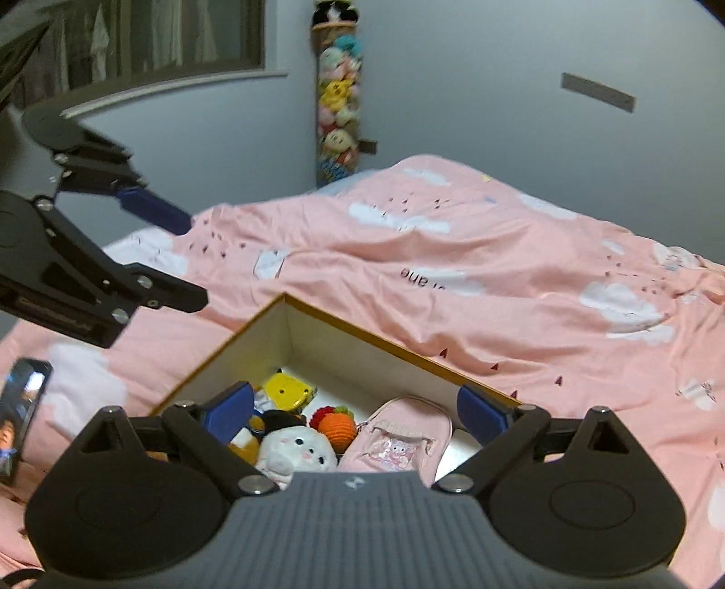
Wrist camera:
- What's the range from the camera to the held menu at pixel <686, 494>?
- not in this picture
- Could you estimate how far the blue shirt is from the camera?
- no blue shirt visible
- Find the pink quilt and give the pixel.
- <499, 290>
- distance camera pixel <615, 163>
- 126.7 cm
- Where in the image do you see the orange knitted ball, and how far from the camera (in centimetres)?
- <335, 426>, 33.3 cm
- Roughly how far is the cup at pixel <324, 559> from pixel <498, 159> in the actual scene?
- cup not visible
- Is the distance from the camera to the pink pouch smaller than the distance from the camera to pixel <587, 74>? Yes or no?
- yes
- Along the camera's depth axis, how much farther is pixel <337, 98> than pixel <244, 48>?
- 38.2 cm
